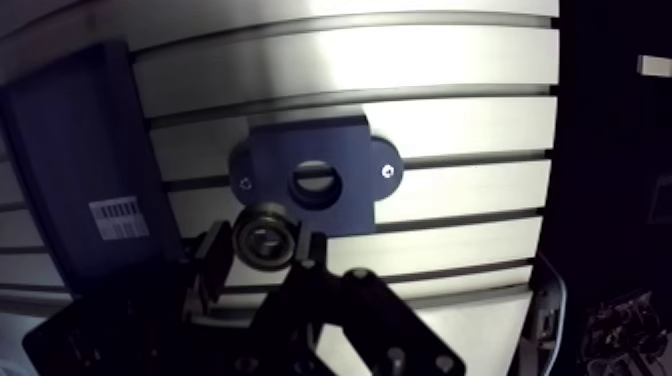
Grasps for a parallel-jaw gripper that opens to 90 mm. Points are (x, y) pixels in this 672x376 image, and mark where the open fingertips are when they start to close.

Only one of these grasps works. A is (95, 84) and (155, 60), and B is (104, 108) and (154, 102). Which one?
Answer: A

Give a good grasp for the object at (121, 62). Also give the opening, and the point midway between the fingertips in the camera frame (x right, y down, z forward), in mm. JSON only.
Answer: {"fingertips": [[108, 74], [140, 68]], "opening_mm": 26, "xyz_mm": [-139, -85, 219]}

